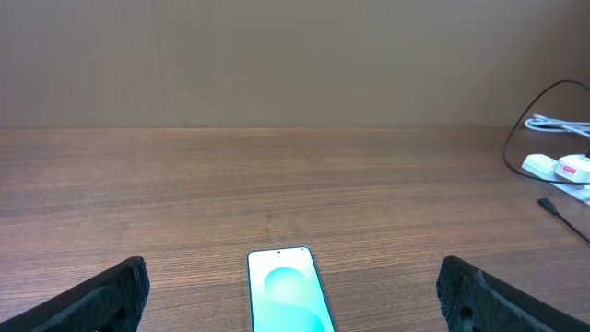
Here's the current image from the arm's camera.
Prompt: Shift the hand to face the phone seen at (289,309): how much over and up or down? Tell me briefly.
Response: 0.00 meters left and 0.16 meters down, then it's aligned.

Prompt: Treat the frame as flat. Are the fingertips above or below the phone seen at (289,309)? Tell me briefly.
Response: The fingertips appear above the phone seen at (289,309) in the frame.

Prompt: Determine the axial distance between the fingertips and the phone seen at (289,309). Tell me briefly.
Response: 0.11 meters more.

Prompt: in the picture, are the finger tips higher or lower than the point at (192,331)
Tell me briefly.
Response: The finger tips are higher in the picture.

